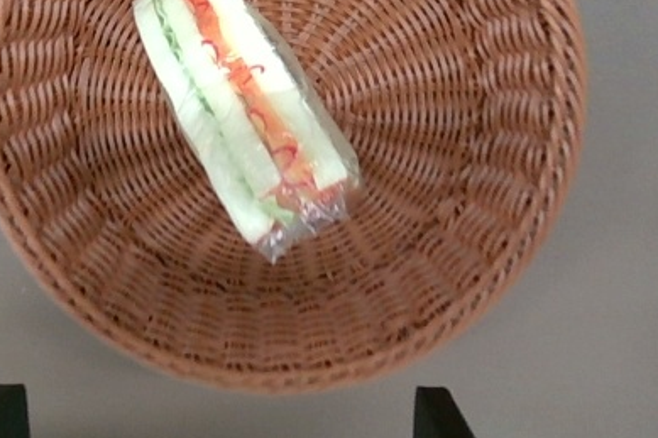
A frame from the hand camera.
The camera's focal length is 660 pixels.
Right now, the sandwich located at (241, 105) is 13.1cm from the gripper tips.
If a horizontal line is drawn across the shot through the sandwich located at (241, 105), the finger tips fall below it.
